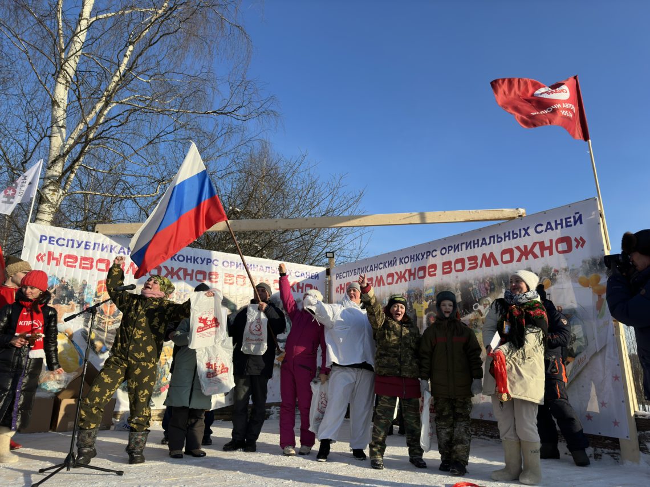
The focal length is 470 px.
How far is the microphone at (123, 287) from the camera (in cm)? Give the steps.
Edge pixels: (114, 288), (136, 287)
True size parallel to the image plane ≈ 20.1 cm
Size in the image = √((136 - 114)² + (288 - 287)²) = 22 px
Distance = focal length · true size / size in the image = 470 · 20.1 / 22 = 429.4 cm
